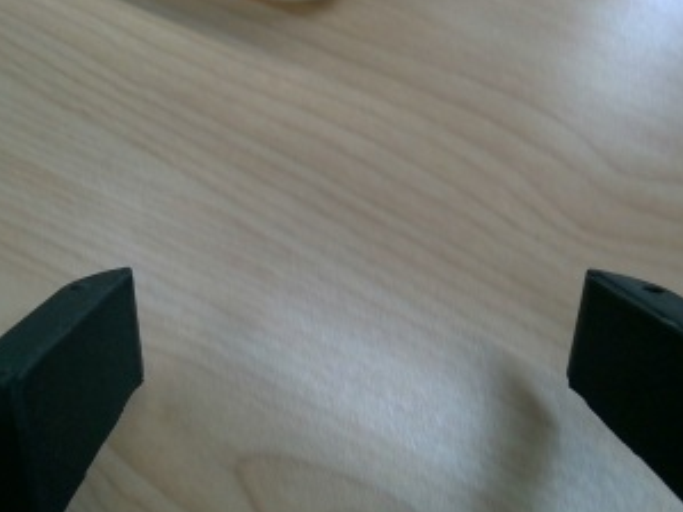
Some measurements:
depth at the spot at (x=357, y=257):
12.4 cm
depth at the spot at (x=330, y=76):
15.7 cm
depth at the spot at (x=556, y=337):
11.7 cm
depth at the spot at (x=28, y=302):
11.2 cm
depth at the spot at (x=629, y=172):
14.4 cm
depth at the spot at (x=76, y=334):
6.7 cm
